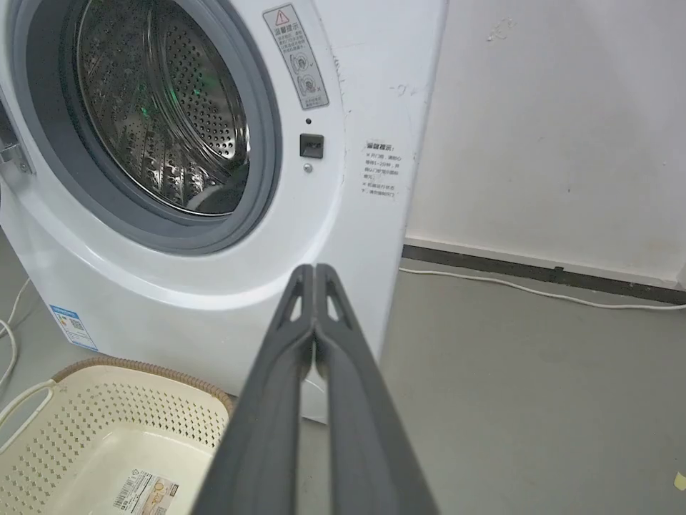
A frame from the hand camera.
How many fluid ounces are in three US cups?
24 fluid ounces
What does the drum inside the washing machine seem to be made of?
Shiny metal, probably stainless steel
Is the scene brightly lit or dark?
Fairly bright, with even light
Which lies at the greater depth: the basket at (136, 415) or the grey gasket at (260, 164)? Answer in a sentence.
The basket is further.
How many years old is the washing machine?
I can't tell the machine's age from the photo.
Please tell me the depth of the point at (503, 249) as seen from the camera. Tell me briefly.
91.9 cm or so.
